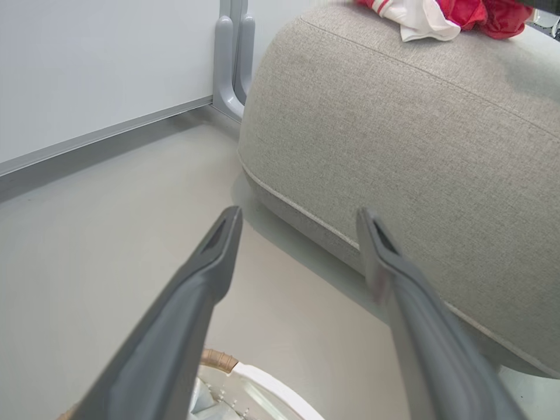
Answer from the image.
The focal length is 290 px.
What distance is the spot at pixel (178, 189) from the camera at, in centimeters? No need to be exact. 53 centimeters.
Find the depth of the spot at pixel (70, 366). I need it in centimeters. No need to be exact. 32 centimeters.
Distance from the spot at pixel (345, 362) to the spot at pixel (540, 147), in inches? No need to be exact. 13 inches.
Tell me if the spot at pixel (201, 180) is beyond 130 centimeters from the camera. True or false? False.
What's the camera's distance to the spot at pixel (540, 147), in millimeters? 232 millimeters.
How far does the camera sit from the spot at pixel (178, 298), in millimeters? 70 millimeters.
